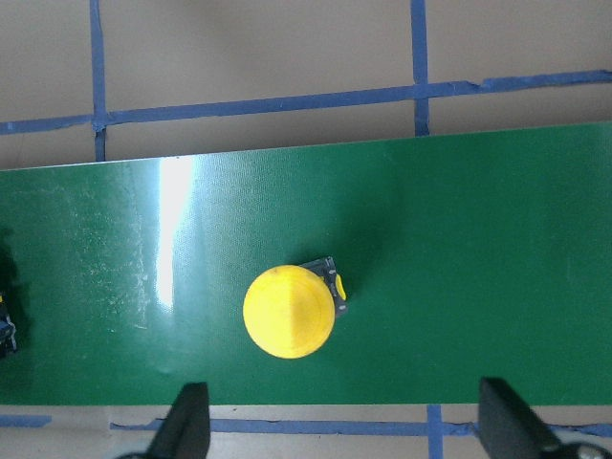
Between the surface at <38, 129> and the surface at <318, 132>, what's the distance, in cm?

I'd say 22.3 cm.

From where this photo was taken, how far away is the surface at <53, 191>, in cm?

Maybe 27.6 cm.

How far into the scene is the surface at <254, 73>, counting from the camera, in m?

0.325 m or so.

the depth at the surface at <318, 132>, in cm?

Roughly 32.0 cm from the viewpoint.

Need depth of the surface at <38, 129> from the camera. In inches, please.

The depth is 13.8 in.

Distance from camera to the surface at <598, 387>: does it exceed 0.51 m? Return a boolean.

False

